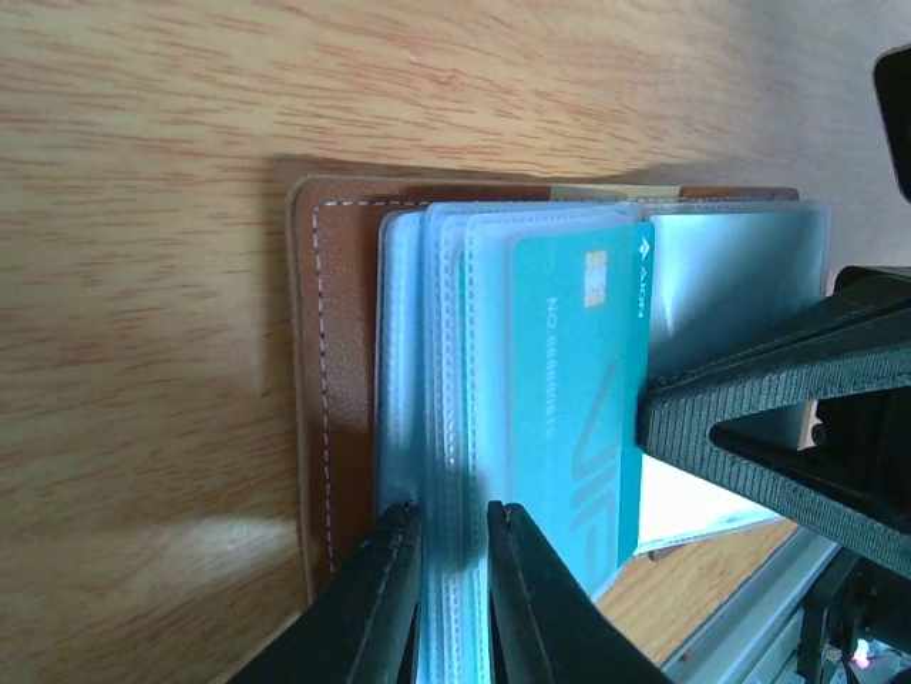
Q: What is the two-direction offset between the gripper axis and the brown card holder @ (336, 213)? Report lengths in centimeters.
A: Left 1.7 cm, up 5.3 cm.
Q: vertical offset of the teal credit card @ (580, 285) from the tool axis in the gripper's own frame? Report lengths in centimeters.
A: Up 3.5 cm.
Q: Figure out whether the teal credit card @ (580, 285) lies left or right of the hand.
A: Right.
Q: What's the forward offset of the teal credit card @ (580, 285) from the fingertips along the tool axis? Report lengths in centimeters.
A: 2.9 cm.
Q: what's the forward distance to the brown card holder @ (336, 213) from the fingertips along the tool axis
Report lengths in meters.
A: 0.009 m.
